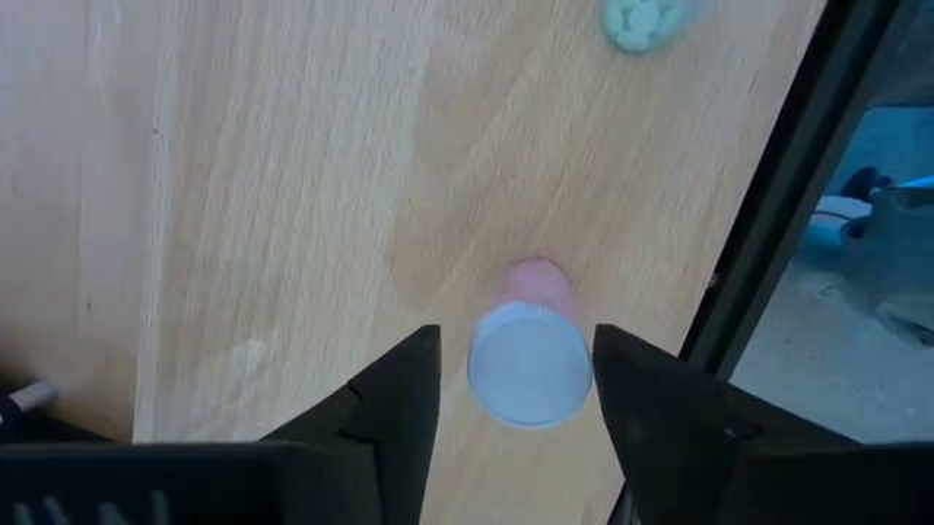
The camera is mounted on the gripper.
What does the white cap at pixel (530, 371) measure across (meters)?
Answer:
about 0.026 m
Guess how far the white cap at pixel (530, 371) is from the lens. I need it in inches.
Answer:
about 3.9 in
